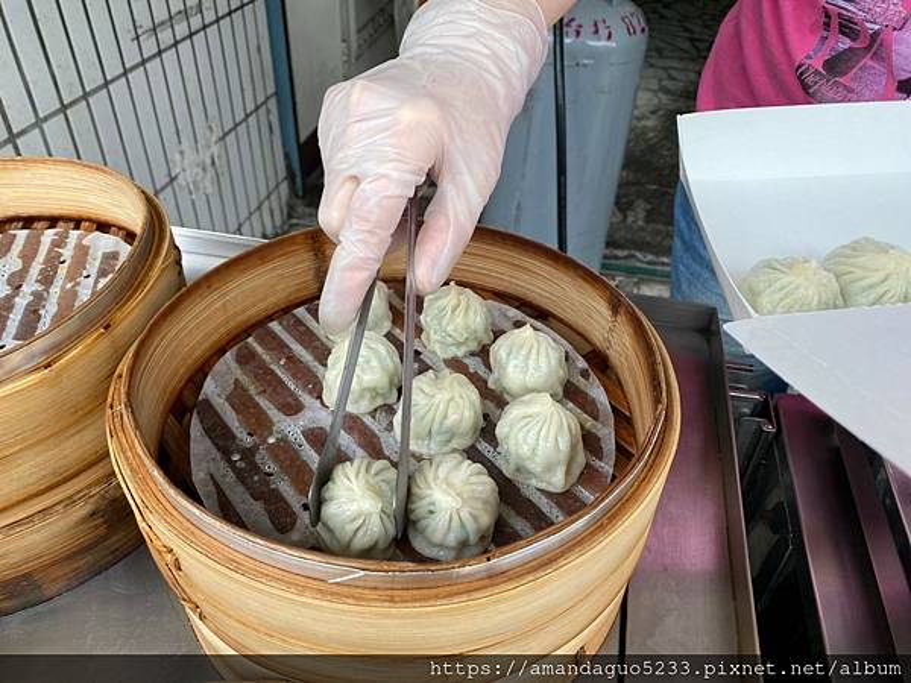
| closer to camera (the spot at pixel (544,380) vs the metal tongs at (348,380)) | the metal tongs at (348,380) |
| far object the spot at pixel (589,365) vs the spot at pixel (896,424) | the spot at pixel (589,365) |
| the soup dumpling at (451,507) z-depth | 54.5 cm |
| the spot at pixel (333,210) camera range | 54.8 cm |
